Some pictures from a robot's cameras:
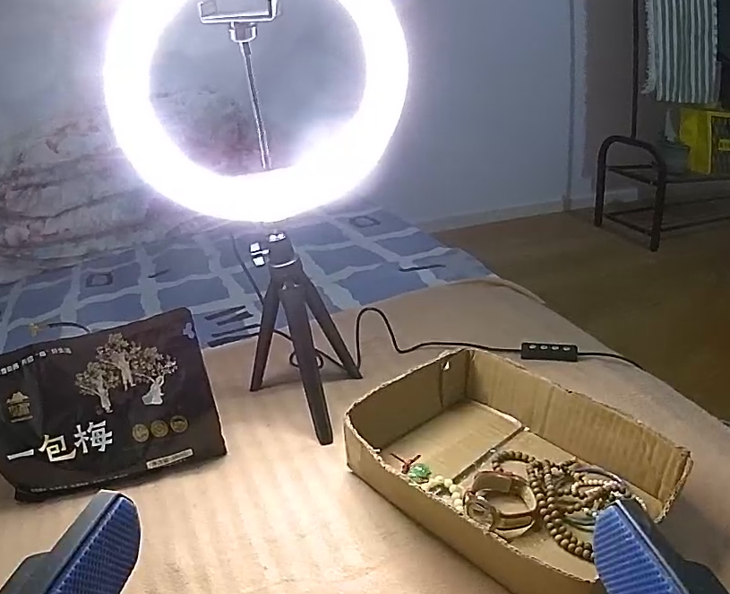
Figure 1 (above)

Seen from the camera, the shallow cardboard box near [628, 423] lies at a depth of 42.2 centimetres.
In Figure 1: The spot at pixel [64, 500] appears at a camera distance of 45.1 centimetres.
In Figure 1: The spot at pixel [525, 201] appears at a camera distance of 220.5 centimetres.
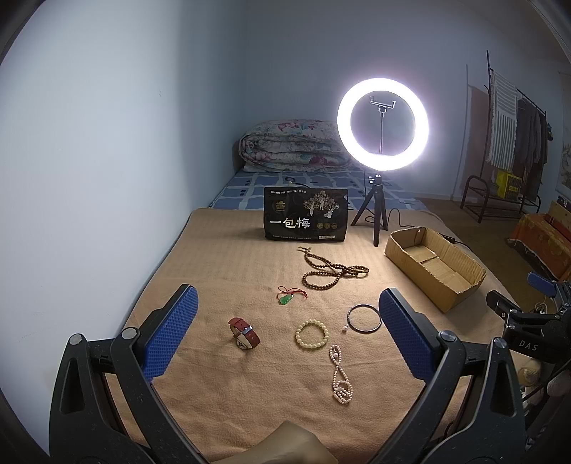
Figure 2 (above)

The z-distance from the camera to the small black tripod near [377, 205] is 60.5 centimetres.
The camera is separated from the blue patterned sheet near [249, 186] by 110.9 centimetres.
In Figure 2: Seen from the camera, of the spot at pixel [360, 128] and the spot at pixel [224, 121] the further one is the spot at pixel [224, 121].
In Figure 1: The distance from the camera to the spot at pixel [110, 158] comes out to 108.4 centimetres.
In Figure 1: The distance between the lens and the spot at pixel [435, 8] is 174.6 centimetres.
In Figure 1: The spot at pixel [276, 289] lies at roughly 53.0 centimetres from the camera.
